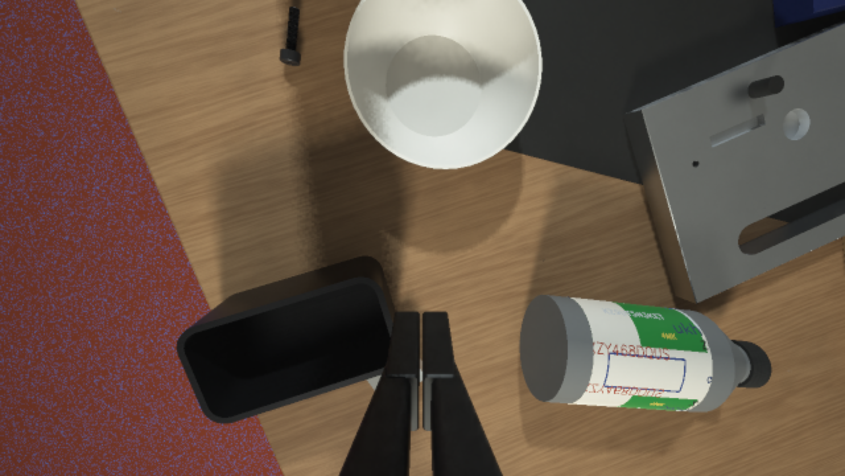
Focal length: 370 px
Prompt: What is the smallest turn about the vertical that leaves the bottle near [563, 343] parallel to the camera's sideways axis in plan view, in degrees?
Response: 8

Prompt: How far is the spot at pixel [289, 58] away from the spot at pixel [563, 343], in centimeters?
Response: 22

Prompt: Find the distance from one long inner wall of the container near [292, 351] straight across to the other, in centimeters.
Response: 5

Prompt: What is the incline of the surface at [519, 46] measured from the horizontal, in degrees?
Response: 72

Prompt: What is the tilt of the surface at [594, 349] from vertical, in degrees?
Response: 67

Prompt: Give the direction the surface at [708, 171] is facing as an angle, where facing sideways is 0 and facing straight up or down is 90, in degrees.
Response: 90

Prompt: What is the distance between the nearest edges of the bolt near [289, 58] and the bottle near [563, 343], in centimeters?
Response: 20

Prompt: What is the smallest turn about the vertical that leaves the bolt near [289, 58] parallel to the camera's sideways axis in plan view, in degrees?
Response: 82

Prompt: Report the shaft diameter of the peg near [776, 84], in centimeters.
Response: 1

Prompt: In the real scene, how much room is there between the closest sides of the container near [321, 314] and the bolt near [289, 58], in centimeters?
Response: 12

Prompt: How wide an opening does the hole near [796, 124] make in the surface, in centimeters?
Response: 2

